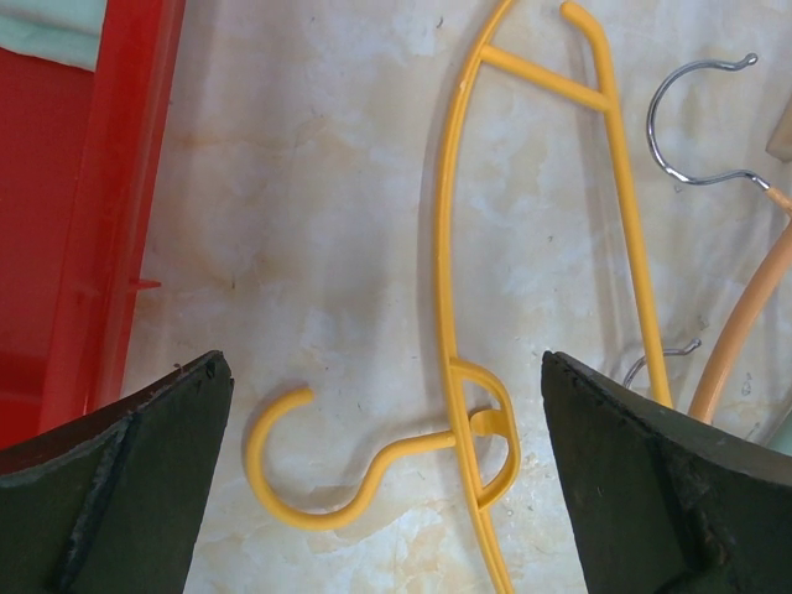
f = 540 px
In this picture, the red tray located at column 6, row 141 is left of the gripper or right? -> Left for the red tray located at column 6, row 141.
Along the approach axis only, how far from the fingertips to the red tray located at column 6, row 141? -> Roughly 9.8 centimeters ahead of the tips.
